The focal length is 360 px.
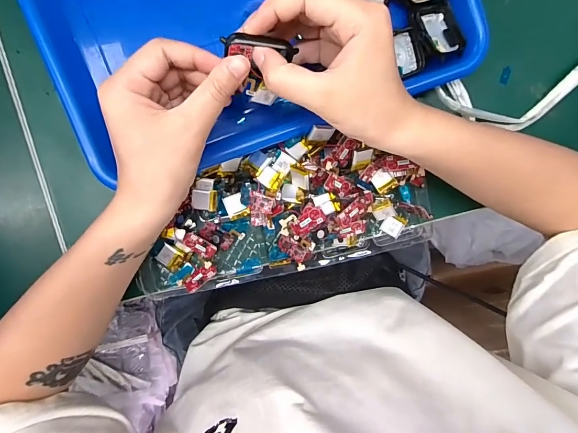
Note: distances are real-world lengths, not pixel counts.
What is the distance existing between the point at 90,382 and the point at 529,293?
0.888 metres

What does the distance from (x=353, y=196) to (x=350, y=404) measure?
16.0 centimetres

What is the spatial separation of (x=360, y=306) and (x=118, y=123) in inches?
10.62

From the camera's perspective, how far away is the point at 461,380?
0.253m

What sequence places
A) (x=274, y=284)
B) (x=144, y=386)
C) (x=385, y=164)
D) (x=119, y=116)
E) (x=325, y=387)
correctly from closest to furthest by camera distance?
1. (x=119, y=116)
2. (x=325, y=387)
3. (x=385, y=164)
4. (x=274, y=284)
5. (x=144, y=386)

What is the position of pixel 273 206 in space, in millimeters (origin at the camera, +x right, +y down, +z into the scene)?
(-13, -8, 293)

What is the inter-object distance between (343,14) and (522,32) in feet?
0.765

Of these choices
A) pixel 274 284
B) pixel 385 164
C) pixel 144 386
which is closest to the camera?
pixel 385 164

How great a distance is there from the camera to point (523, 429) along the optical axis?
211mm

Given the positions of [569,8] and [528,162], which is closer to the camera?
[528,162]

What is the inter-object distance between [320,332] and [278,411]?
0.352 ft

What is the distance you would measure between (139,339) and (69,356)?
2.109 feet

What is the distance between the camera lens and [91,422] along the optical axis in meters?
0.273

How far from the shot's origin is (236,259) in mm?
327

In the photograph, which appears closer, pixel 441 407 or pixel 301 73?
pixel 301 73

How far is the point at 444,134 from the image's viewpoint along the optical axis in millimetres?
250

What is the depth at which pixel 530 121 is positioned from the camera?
334 mm

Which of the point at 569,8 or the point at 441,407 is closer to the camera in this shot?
the point at 441,407

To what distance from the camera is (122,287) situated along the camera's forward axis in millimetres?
288

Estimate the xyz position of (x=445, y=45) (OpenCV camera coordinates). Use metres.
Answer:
(0.128, -0.140, 0.295)

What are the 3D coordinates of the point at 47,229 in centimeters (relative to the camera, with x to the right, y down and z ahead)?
(-21.1, 1.2, 31.5)

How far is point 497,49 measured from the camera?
0.329m

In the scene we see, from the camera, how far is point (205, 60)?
0.733 feet
